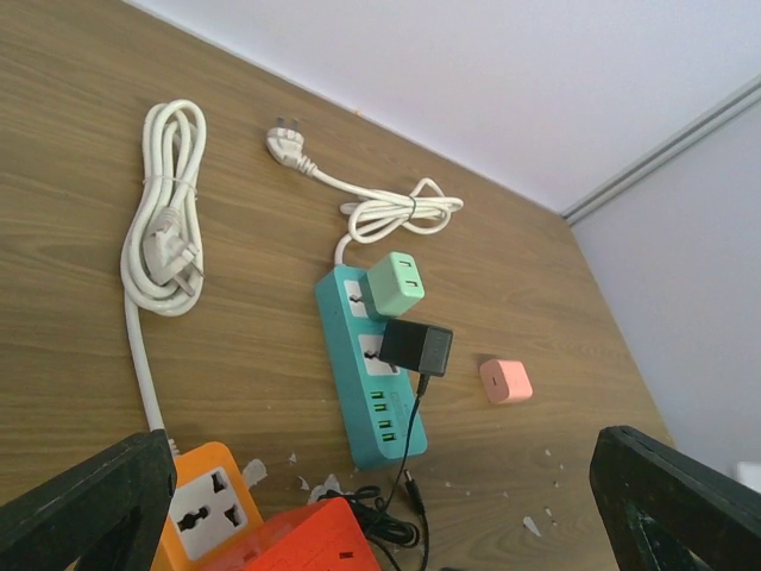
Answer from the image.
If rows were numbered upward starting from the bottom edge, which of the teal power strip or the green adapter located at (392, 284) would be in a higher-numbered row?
The green adapter
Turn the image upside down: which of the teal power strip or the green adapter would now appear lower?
The green adapter
